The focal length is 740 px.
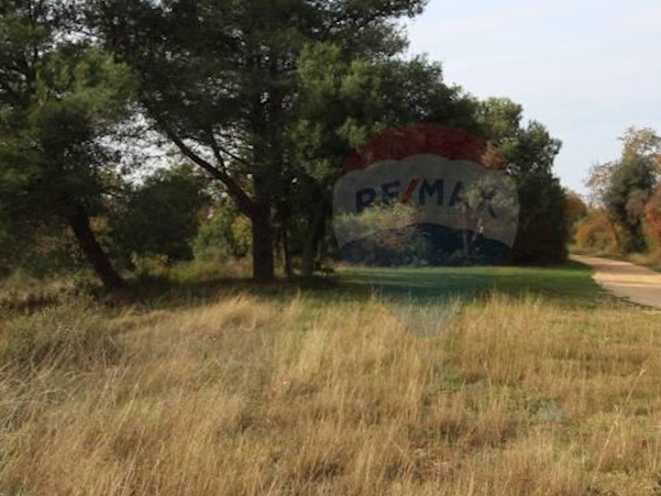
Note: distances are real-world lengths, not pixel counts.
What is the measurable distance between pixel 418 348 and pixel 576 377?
2013 millimetres

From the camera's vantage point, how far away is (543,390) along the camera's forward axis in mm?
6936

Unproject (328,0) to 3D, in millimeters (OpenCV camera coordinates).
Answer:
(-17, -6762, 20287)

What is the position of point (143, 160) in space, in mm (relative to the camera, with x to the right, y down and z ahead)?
(-4643, -2227, 19406)

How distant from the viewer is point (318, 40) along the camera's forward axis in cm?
1991

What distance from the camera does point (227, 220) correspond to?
28.6 m

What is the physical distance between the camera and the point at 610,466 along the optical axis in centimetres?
459

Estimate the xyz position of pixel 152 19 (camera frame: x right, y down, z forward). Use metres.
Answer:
(-4.55, -5.95, 19.90)

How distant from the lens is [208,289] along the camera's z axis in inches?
768

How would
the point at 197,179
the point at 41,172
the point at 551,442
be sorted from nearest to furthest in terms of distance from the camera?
the point at 551,442 → the point at 41,172 → the point at 197,179

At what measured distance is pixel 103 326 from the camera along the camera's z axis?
10541mm

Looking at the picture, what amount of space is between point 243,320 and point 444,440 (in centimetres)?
750

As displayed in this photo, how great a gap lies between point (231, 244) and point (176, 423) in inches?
939

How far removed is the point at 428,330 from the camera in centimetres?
1032

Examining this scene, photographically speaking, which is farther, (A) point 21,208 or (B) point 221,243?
(B) point 221,243

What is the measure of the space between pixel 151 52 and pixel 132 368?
14.0m

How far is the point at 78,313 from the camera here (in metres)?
10.4

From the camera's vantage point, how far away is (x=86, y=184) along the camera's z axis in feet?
57.2

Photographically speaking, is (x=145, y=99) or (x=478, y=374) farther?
(x=145, y=99)

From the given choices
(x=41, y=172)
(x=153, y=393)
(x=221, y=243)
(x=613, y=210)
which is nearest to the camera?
(x=153, y=393)

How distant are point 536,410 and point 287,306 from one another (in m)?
8.92

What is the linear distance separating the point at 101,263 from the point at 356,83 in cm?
847

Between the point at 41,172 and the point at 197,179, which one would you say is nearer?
the point at 41,172
